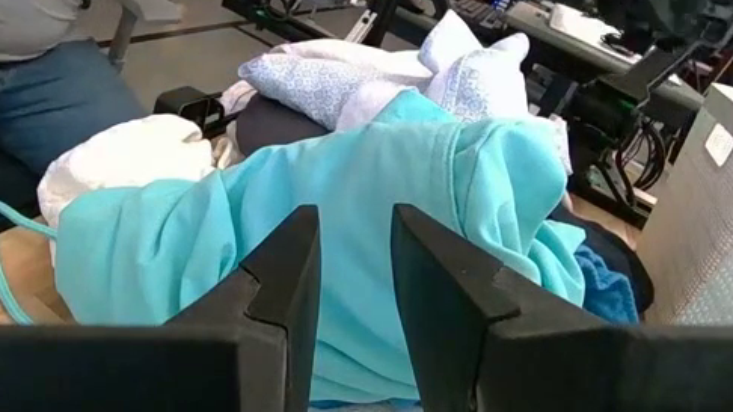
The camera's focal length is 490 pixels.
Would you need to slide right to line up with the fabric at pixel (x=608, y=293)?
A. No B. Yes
B.
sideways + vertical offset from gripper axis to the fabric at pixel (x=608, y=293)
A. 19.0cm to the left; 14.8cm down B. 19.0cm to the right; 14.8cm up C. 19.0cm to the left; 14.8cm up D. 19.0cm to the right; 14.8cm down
D.
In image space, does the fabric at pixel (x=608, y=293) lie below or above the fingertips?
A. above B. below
B.
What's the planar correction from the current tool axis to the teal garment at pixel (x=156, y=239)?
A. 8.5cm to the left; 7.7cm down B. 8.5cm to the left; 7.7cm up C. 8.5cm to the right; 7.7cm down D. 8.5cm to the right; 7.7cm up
A.
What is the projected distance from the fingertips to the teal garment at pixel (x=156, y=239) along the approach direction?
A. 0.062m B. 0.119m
B.
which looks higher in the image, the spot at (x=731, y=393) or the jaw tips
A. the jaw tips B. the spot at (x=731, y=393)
A.
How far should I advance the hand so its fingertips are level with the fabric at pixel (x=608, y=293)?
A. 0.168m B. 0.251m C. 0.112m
A.
